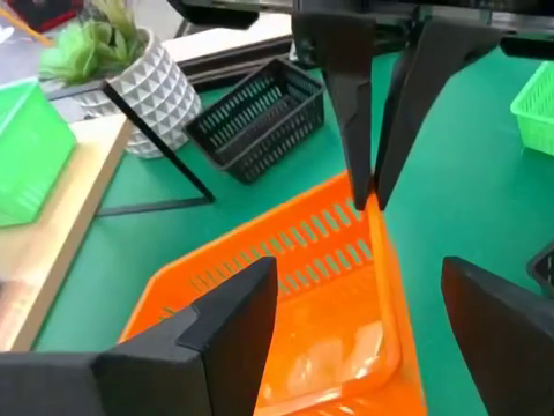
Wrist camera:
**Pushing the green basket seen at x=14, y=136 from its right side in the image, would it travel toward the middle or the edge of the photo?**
the edge

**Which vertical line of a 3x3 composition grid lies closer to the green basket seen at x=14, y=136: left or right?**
left

